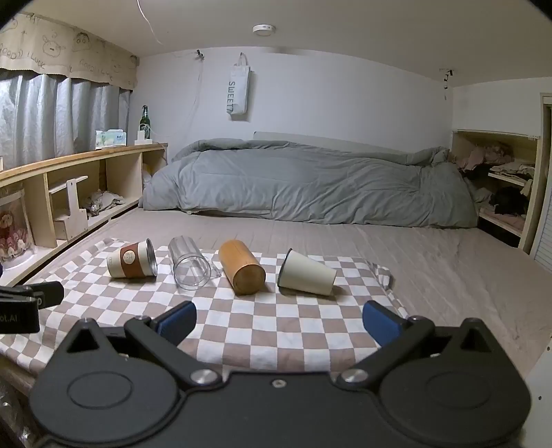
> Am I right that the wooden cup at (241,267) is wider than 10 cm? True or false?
False
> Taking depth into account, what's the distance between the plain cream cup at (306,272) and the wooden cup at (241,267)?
12.4 cm
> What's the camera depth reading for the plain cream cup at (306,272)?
48.6 cm
